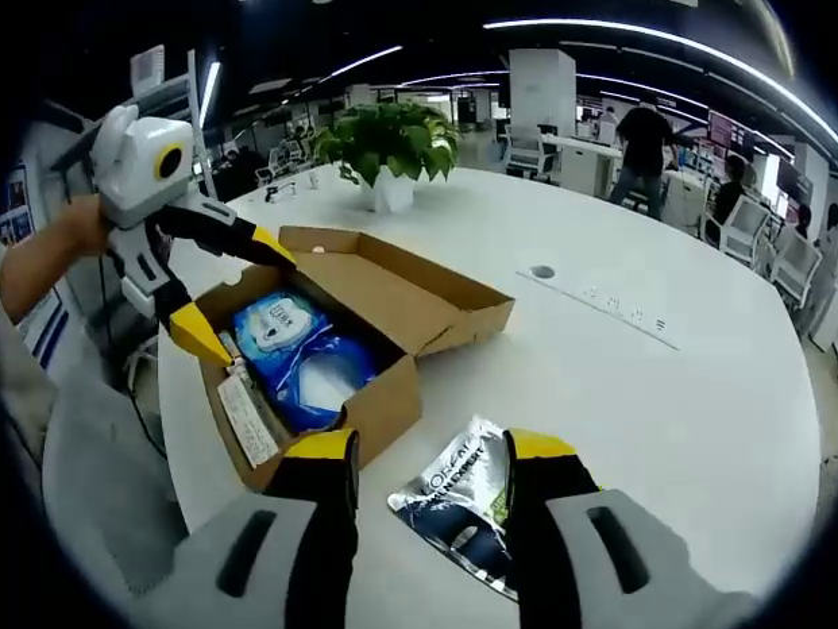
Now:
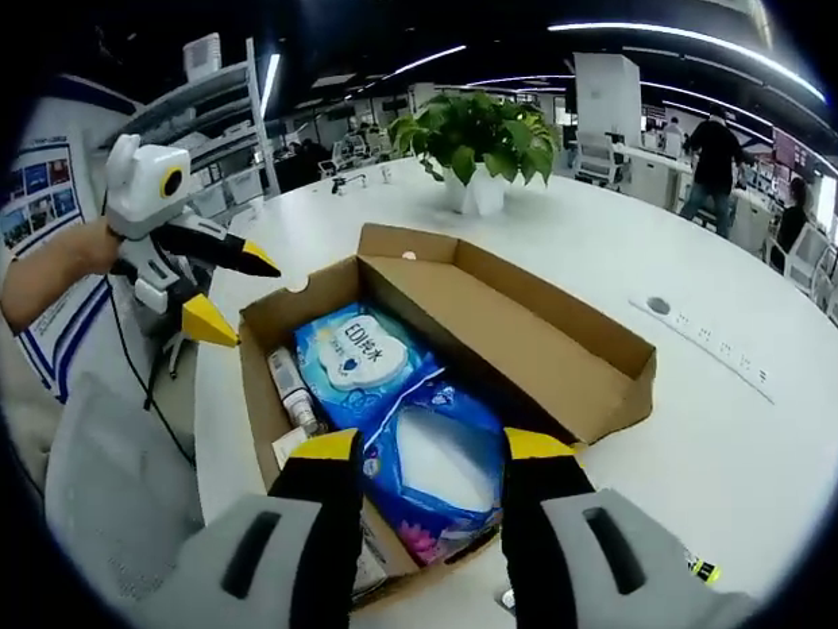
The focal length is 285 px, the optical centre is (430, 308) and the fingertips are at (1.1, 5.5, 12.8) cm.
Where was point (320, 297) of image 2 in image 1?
[251, 287]
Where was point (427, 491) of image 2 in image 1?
[314, 405]
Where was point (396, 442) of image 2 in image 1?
[298, 375]
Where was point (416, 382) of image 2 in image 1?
[312, 335]
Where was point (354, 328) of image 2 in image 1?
[276, 308]
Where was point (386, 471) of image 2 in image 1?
[290, 395]
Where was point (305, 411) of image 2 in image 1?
[242, 371]
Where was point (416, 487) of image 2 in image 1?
[307, 403]
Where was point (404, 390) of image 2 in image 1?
[304, 341]
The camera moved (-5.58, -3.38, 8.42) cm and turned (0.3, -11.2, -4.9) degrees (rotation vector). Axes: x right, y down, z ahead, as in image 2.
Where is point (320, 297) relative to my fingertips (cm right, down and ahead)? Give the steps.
In image 1: (251, 287)
Lens distortion: too large to triangulate
Depth by eye ≈ 30.9 cm
Right of the camera ≈ -12.5 cm
Down from the camera ≈ -1.2 cm
From the fingertips = (right, down, depth) − fingertips = (-12.5, -1.2, 30.9) − (1.1, 5.5, 12.8) = (-13.6, -6.7, 18.1) cm
If I closed now, would that point be between the fingertips? no
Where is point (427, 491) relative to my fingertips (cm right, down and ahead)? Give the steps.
In image 1: (314, 405)
Lens distortion: too large to triangulate
Depth by eye ≈ 14.0 cm
Right of the camera ≈ -0.2 cm
Down from the camera ≈ 10.6 cm
From the fingertips = (right, down, depth) − fingertips = (-0.2, 10.6, 14.0) − (1.1, 5.5, 12.8) = (-1.3, 5.1, 1.2) cm
If I closed now, would that point be between the fingertips? no
